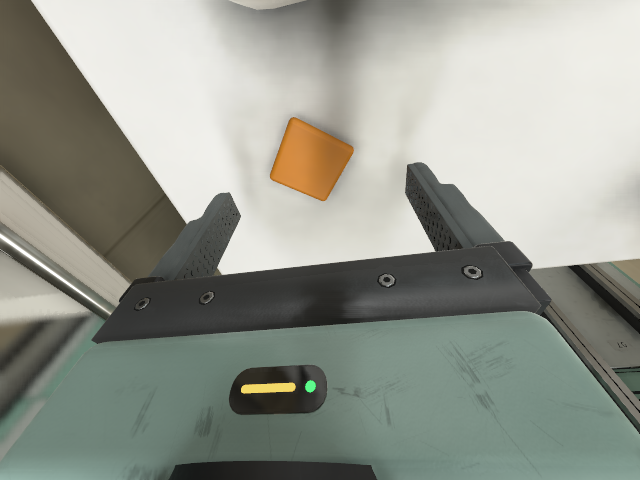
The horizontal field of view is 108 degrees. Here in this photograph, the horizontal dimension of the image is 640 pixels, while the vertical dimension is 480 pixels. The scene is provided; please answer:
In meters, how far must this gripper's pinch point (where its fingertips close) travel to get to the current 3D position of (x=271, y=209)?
0.078

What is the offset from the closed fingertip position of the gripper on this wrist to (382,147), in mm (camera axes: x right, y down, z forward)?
(50, -40, 27)

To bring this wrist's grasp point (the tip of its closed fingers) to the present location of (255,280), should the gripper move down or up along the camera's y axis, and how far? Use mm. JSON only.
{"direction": "down", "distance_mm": 43}

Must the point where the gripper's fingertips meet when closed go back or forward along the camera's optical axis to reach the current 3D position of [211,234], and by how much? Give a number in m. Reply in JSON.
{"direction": "back", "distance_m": 0.025}

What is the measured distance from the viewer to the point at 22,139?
0.187m

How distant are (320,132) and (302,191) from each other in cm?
4.9

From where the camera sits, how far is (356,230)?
23.0cm

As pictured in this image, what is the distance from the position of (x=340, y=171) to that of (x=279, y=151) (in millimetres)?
49

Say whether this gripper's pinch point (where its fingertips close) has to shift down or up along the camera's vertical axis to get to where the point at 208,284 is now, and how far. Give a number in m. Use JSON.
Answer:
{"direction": "down", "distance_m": 0.044}

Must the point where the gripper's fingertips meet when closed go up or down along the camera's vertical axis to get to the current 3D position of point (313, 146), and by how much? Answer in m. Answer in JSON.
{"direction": "up", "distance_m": 0.037}

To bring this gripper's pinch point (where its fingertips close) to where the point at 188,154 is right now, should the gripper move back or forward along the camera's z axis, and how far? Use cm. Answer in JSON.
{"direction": "forward", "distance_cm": 3.2}

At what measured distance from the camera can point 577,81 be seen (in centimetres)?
14.8

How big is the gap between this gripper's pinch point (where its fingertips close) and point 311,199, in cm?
5.8

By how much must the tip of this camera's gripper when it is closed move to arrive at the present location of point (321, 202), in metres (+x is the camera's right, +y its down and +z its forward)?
(0.003, -0.003, 0.060)

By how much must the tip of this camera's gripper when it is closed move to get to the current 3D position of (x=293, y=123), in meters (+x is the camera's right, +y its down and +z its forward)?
(-0.016, -0.049, 0.009)

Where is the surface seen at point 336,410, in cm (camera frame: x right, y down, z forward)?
(0.3, 3.0, 4.0)

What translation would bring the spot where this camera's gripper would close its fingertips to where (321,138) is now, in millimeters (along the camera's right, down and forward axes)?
(3, -42, 15)

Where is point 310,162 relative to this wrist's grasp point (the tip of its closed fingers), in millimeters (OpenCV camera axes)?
(-5, -28, 27)

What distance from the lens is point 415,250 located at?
0.247 m

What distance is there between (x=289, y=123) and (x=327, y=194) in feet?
0.201
